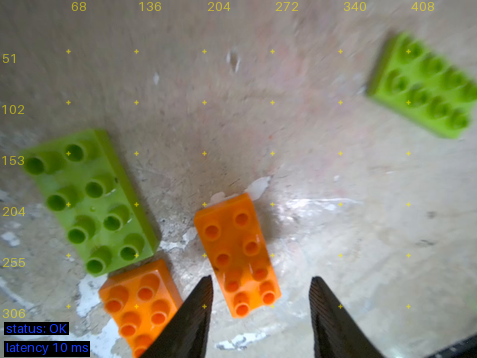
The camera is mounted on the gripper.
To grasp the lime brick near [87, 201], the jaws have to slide left.
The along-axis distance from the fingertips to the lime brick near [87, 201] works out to 1.6 centimetres.
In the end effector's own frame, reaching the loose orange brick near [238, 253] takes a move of 1.3 centimetres to the left, 0.6 centimetres up and 1.5 centimetres forward.
